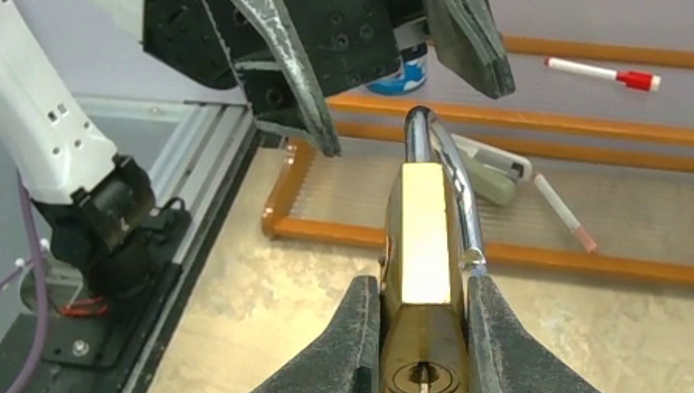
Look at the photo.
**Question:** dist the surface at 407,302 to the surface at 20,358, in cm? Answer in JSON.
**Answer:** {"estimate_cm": 62.6}

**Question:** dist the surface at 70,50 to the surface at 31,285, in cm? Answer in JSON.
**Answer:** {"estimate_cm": 34.3}

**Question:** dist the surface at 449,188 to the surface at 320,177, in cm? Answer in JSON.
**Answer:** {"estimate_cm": 65.3}

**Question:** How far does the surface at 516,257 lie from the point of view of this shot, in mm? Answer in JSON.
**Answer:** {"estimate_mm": 654}

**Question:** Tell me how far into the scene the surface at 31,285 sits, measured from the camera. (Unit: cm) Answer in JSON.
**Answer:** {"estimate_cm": 69.9}

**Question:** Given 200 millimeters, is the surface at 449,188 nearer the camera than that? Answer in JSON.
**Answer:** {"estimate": true}

